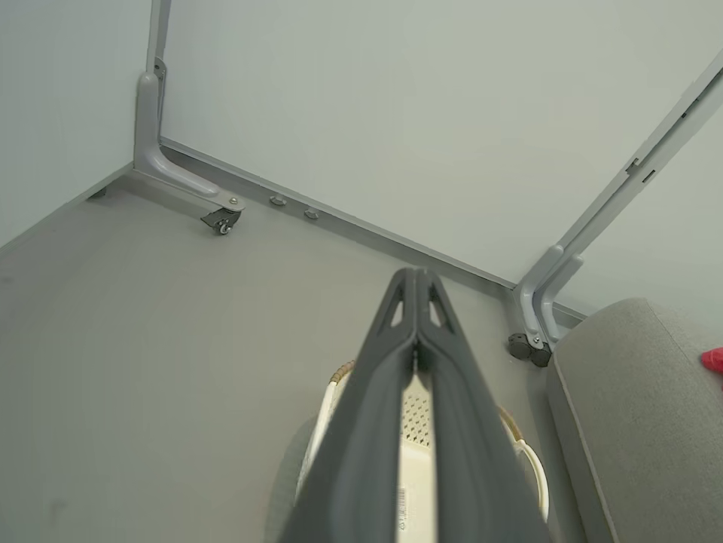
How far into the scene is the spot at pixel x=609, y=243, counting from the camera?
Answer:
85.0 centimetres.
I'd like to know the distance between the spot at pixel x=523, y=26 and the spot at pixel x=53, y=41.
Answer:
68.5 centimetres.
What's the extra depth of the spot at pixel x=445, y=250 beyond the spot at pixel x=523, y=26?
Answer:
31.2 centimetres.
